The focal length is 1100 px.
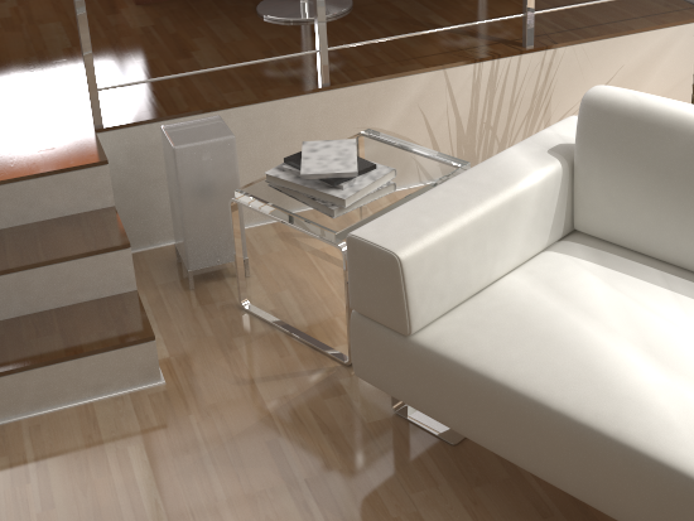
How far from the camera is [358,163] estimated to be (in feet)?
9.84

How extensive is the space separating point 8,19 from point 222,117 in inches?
58.3

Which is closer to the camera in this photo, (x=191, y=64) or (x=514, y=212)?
(x=514, y=212)

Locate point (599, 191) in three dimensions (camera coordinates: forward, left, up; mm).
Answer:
(2704, -610, 171)

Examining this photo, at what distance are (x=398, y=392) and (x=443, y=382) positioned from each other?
6.6 inches

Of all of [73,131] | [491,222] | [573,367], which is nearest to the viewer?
[573,367]

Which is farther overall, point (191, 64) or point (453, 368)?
point (191, 64)

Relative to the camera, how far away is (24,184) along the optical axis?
312 cm

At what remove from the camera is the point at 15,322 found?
3.00 m

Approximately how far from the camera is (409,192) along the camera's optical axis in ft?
9.90

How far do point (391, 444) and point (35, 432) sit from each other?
2.97ft

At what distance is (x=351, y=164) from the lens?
9.71 feet

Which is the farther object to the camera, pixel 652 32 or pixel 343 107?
pixel 652 32

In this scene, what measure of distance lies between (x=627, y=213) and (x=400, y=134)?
1.26 meters

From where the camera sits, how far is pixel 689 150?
2.53 m

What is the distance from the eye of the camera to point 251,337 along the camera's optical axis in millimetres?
3163

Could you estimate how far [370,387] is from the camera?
9.64ft

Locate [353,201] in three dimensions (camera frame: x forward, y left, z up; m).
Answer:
(2.92, -0.02, 0.16)

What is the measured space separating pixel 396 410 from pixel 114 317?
31.6 inches

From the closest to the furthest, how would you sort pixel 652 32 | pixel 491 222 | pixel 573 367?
pixel 573 367
pixel 491 222
pixel 652 32

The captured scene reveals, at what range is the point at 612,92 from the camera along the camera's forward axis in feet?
8.80

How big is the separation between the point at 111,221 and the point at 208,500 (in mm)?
942

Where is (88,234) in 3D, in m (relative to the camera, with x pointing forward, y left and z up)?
(3.10, 0.73, 0.08)
